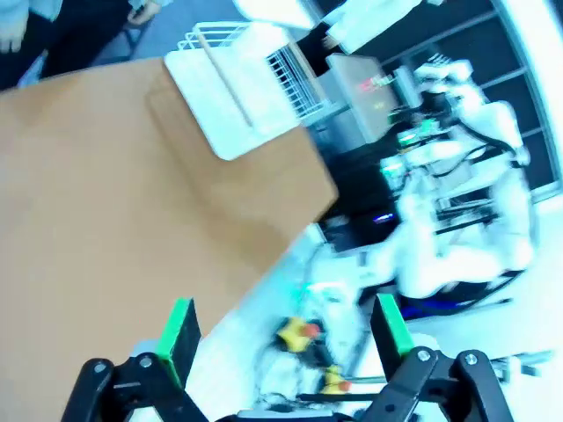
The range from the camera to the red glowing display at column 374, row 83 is 85 inches.
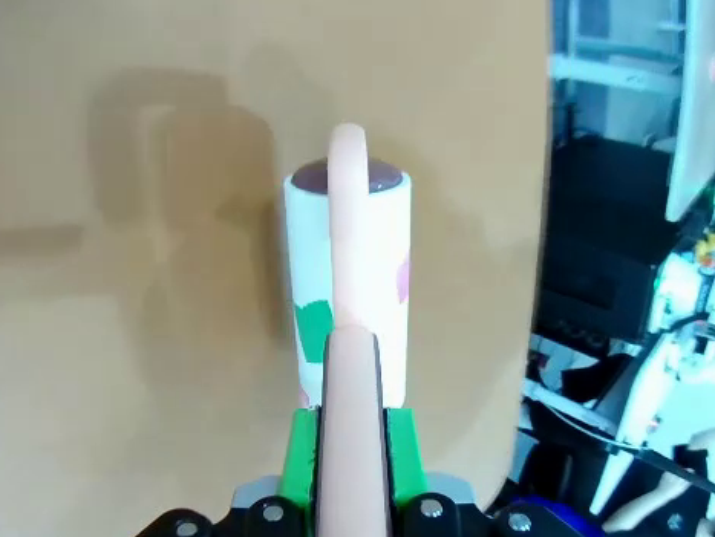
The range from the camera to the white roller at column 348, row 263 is 6 inches.
